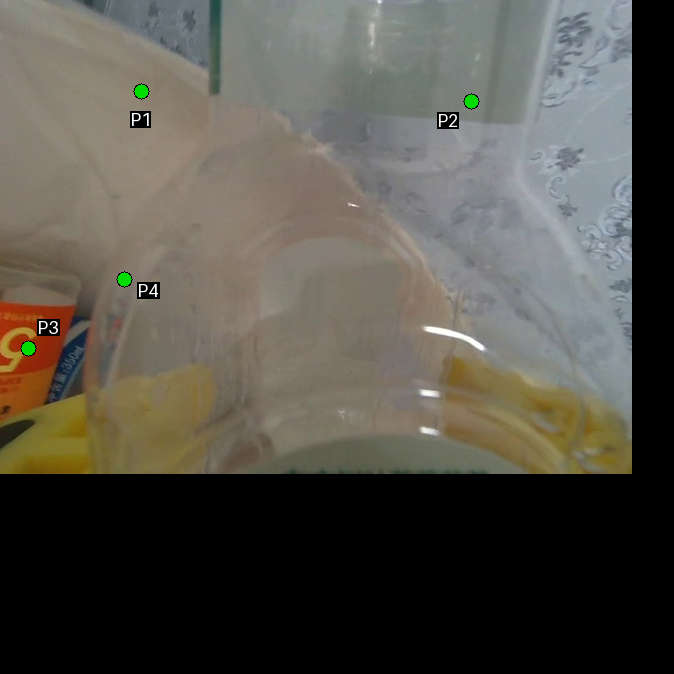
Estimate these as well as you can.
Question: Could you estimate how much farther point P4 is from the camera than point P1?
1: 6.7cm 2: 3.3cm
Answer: 1

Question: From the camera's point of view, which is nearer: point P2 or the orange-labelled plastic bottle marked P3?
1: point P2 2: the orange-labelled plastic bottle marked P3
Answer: 2

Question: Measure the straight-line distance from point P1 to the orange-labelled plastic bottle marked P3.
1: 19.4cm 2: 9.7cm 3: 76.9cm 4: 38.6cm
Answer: 2

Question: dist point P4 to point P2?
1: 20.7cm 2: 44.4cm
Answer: 1

